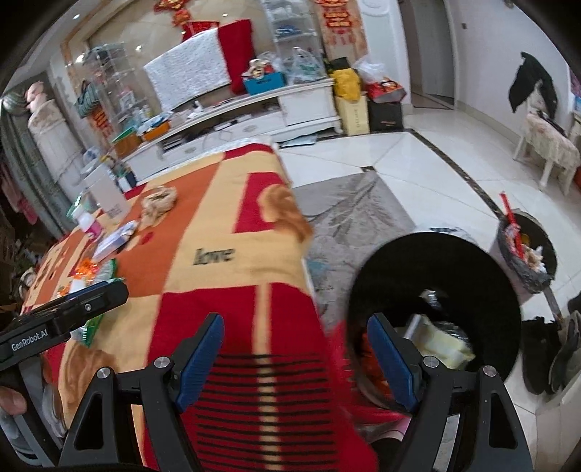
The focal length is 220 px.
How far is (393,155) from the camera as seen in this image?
4.048 feet

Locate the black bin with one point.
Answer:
(435,309)

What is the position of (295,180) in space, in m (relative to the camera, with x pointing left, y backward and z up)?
(-0.020, -1.245, 0.450)

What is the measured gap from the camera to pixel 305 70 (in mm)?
1185

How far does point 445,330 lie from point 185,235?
0.404 m

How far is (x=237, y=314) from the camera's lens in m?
0.199

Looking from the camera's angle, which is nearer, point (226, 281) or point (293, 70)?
point (226, 281)

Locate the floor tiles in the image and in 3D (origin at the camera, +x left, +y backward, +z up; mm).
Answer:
(418, 163), at (-769, -1129, 576)

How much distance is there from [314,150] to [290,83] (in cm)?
58.1

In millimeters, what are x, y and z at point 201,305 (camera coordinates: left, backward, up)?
(93, -213, -48)

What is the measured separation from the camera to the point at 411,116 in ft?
5.670

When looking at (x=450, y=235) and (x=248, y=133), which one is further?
(x=248, y=133)

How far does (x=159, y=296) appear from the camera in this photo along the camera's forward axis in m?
0.235

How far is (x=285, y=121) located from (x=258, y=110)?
28.7 cm

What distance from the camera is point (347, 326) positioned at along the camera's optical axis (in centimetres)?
18.8

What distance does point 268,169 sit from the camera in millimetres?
374

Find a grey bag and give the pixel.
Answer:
[528, 254]

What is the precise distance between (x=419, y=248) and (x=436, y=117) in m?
2.520

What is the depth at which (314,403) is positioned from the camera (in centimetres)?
13.8

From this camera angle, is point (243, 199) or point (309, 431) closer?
point (309, 431)
